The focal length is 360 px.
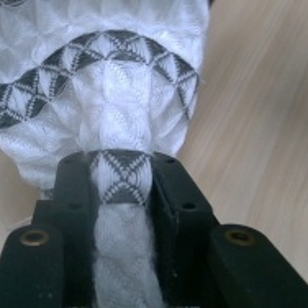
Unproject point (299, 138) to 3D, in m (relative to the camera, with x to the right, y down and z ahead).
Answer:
(0.080, -0.009, 0.223)

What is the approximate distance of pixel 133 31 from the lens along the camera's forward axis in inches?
3.62

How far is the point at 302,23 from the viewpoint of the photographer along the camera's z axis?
281 millimetres

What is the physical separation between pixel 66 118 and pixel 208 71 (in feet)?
0.492

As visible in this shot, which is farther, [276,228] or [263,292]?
[276,228]

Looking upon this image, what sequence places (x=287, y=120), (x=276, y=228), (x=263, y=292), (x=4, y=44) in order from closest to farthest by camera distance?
(x=263, y=292), (x=4, y=44), (x=276, y=228), (x=287, y=120)

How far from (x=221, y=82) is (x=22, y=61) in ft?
0.506

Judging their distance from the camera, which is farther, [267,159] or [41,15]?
[267,159]

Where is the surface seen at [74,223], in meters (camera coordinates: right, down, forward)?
(-0.016, 0.014, 0.070)

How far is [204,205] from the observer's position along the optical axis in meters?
0.076

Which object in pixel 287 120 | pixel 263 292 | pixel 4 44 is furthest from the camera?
pixel 287 120

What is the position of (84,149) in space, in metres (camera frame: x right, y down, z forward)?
(-0.018, -0.001, 0.090)

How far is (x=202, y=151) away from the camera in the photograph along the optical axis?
19.4cm

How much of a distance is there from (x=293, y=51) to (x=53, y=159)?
0.717ft

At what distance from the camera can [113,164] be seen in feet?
0.264

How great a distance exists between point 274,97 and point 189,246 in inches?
7.03

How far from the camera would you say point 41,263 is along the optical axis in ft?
0.192

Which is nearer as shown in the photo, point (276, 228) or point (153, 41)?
point (153, 41)

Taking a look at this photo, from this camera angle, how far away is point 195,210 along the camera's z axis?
7.3 centimetres

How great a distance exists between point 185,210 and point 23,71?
0.179ft

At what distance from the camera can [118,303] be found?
73 millimetres

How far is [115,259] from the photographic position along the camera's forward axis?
0.075 metres
